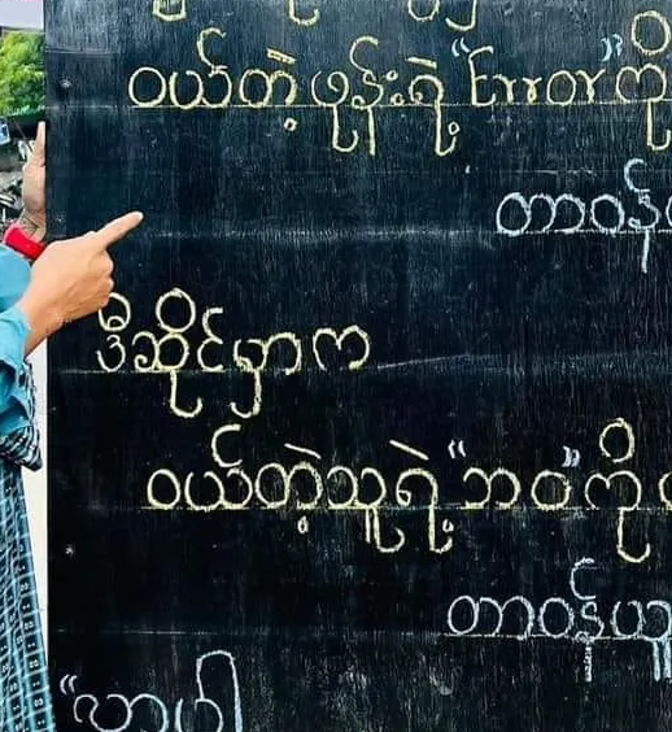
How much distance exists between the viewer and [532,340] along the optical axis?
76.2 inches

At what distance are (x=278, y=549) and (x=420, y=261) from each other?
1.52ft

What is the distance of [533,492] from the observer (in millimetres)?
1950

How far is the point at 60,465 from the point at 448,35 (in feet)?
2.74

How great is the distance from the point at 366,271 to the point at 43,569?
343 cm

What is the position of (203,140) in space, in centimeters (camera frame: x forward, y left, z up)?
(195, 19, 33)

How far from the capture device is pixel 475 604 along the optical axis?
6.45ft

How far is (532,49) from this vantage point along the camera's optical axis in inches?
75.3

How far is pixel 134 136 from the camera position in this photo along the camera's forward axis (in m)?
1.96

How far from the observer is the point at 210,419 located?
6.50 feet

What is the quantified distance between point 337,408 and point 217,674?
427 mm

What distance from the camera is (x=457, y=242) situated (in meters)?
1.94

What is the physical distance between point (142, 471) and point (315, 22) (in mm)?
696

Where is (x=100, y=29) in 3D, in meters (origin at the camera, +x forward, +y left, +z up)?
(1.96, 0.34, 0.49)

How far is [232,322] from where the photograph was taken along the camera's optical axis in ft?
6.46

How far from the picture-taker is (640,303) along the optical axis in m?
1.92

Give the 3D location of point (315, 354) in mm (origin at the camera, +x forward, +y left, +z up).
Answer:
(1965, 29, 16)

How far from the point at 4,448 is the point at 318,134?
63cm
